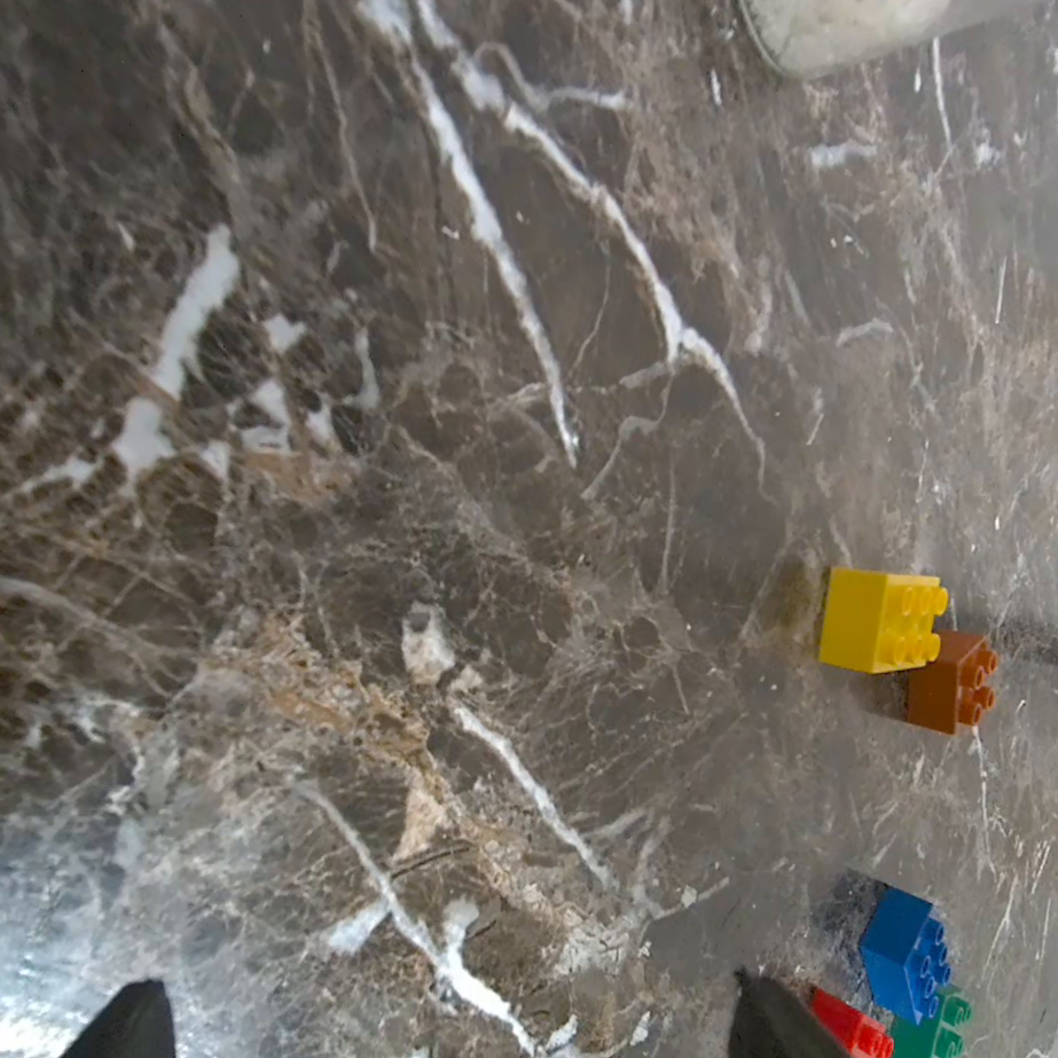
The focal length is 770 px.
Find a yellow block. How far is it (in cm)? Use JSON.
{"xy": [882, 610], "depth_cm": 25.8}
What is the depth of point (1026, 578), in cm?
42.2
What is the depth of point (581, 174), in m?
0.168
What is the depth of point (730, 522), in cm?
22.5
